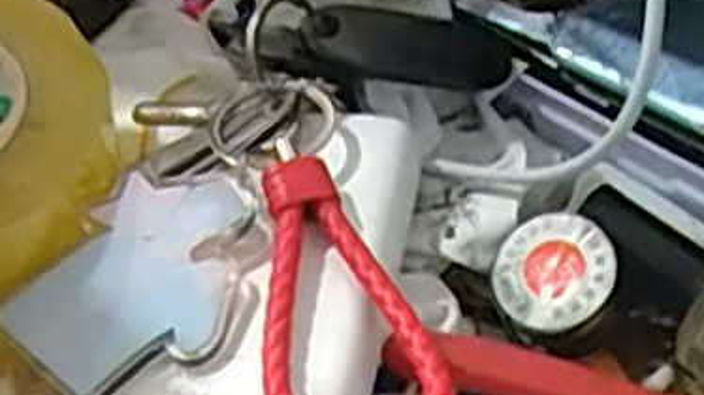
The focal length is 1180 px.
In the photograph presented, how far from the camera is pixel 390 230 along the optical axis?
29.5 centimetres

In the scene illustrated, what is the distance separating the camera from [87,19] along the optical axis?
396mm

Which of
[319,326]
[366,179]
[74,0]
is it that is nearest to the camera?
[319,326]

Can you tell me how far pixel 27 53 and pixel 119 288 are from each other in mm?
79

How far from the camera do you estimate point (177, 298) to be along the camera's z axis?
268 mm

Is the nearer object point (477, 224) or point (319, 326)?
point (319, 326)

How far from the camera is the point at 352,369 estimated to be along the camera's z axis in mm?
265

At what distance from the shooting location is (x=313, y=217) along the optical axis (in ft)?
0.933

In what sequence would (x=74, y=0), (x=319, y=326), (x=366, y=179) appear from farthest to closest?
(x=74, y=0), (x=366, y=179), (x=319, y=326)

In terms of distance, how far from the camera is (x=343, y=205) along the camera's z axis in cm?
29.0

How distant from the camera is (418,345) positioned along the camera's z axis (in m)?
0.256

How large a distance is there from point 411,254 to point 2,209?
0.102 m

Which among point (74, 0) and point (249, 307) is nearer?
point (249, 307)

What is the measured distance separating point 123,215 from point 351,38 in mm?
86

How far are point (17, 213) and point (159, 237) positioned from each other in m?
0.032

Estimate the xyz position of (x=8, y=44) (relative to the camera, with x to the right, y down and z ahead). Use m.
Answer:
(-0.091, -0.041, 0.320)

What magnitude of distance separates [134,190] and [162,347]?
0.146ft

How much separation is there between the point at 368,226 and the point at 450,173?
43mm

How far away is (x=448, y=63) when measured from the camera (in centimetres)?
33.3

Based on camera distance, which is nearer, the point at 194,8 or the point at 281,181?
the point at 281,181

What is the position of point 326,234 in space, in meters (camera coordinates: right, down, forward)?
(-0.006, 0.009, 0.279)

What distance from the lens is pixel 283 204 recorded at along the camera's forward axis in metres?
0.279

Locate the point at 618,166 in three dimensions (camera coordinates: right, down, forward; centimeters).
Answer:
(7.1, -0.8, 31.4)
